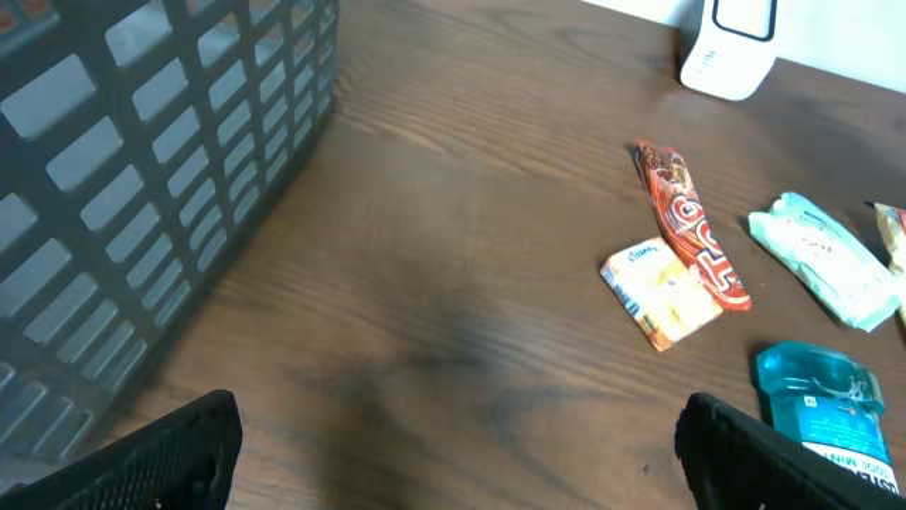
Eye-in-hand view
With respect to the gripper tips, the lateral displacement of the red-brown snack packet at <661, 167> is 7.2 inches to the right.
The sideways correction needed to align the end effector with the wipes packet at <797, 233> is 11.5 inches to the right.
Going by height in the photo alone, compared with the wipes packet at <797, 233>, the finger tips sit lower.
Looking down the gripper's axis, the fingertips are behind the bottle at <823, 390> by 6.5 inches.
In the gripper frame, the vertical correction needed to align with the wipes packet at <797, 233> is 3.2 inches down.
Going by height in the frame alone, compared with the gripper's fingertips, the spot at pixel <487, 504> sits lower.
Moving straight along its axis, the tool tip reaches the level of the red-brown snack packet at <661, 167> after 13.1 inches.
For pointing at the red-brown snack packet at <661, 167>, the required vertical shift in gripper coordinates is down.
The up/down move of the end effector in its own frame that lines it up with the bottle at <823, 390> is 5.7 inches down.
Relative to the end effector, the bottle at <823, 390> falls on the right.
